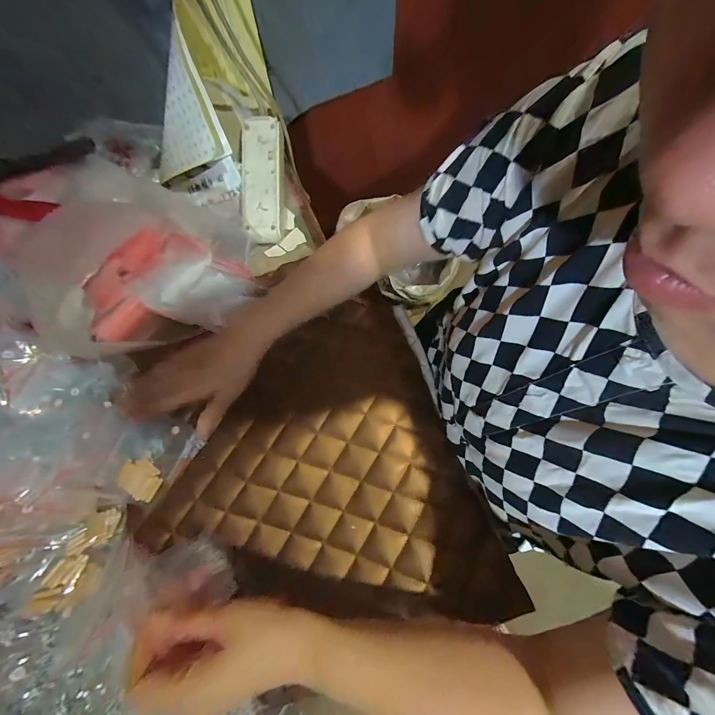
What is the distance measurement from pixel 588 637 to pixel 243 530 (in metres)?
0.340

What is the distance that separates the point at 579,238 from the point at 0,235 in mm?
677

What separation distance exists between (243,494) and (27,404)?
325 millimetres

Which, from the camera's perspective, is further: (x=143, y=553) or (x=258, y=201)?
(x=258, y=201)

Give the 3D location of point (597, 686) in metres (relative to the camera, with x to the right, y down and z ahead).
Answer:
(0.169, 0.232, 0.212)

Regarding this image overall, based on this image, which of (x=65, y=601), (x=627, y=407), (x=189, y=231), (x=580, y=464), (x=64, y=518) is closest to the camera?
(x=627, y=407)

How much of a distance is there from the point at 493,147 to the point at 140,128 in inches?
20.98

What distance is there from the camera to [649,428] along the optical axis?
18.7cm

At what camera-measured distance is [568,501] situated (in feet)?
0.782

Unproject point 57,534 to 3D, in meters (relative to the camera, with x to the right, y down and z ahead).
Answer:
(-0.365, 0.216, 0.366)

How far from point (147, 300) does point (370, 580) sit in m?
0.477

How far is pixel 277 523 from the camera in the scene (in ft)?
1.211

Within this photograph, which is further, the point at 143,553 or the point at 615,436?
the point at 143,553

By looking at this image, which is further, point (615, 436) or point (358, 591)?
point (358, 591)

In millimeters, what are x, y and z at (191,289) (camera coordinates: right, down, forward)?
(-253, -104, 458)

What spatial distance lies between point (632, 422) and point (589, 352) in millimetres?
51

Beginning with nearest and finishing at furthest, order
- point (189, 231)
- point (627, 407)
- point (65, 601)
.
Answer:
point (627, 407) → point (65, 601) → point (189, 231)

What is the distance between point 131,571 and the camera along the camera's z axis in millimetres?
340

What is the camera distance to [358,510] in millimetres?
371

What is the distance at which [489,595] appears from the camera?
1.094ft

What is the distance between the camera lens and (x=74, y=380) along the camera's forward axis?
42.6 cm

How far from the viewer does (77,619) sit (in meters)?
0.324

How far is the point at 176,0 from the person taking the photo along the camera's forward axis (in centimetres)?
35.8
